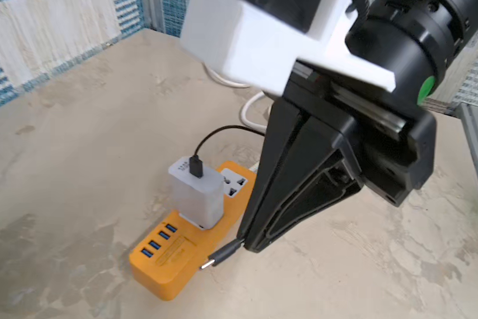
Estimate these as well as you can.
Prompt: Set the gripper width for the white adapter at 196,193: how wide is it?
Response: Around 5.5 centimeters across.

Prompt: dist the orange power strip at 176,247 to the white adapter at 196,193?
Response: The distance is about 5.3 centimeters.

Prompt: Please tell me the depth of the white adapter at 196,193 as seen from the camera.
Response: The white adapter at 196,193 sits about 26.9 centimeters away.

